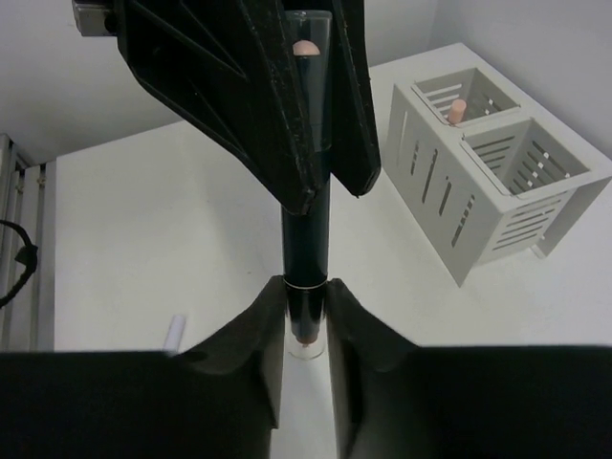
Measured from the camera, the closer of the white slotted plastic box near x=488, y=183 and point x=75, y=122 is the white slotted plastic box near x=488, y=183.
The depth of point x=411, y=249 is 42.3cm.
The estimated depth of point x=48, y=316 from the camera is 40.0cm.
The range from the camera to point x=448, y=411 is 4.1cm.
